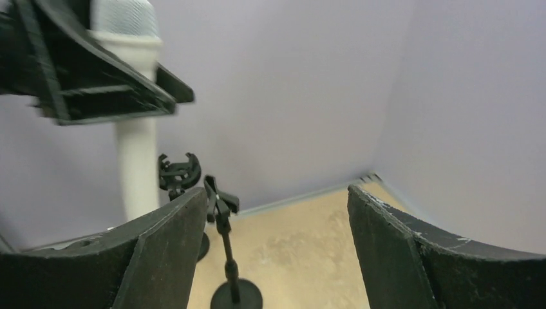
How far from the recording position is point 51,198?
635 millimetres

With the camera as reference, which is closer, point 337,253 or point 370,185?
point 337,253

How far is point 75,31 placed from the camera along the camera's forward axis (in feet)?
0.638

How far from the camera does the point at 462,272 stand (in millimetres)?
57

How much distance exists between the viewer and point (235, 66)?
24.92 inches

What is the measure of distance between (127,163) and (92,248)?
0.679 feet

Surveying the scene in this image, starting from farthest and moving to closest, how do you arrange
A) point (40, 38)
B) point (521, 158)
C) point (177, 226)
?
point (521, 158), point (40, 38), point (177, 226)

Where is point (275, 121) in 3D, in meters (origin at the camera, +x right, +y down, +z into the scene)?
(-0.008, -0.097, 0.751)

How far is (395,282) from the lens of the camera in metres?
0.089

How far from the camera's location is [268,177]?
844mm

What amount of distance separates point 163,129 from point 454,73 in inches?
26.99

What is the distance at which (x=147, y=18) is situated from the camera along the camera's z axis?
21.7 centimetres

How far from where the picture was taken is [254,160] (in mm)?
792

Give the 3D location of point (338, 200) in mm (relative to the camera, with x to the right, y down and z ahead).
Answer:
(187, 129, 860)

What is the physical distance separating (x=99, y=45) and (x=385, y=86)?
772 millimetres

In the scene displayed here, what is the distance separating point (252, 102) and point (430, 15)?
47.7 cm

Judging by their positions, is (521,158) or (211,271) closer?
(521,158)

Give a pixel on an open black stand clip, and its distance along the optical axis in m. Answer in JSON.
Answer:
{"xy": [178, 172], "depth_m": 0.611}
